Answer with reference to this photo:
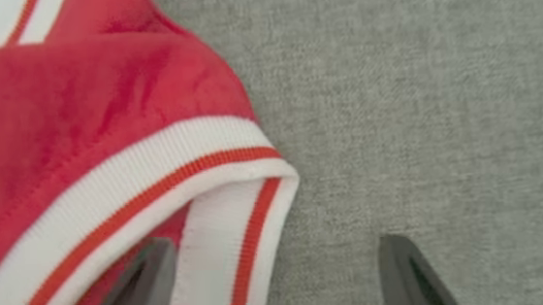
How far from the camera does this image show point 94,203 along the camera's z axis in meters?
0.101

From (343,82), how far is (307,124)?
0.013 m

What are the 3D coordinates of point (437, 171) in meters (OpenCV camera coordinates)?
(0.038, 0.005, 0.117)

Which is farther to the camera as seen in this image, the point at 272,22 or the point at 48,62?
the point at 272,22

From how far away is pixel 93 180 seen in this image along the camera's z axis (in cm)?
10.2

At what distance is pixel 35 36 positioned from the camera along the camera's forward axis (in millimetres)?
112

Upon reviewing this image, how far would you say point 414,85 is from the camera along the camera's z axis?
122 millimetres

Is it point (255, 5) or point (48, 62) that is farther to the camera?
point (255, 5)

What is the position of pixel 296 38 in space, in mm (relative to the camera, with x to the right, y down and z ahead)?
(6, -27, 125)

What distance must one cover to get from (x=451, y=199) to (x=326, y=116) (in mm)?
34

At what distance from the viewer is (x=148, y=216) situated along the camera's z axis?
10.1 cm

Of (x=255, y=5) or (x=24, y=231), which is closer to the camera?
(x=24, y=231)

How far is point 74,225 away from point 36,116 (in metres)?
0.023

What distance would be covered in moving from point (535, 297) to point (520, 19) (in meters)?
0.065

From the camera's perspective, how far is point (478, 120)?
0.120 metres

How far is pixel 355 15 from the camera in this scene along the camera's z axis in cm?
12.6

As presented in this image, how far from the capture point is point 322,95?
12.2cm

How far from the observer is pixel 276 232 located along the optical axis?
110 mm

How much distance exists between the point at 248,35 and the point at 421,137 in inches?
1.87

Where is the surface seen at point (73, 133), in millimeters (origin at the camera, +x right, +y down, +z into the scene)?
(-41, -4, 104)
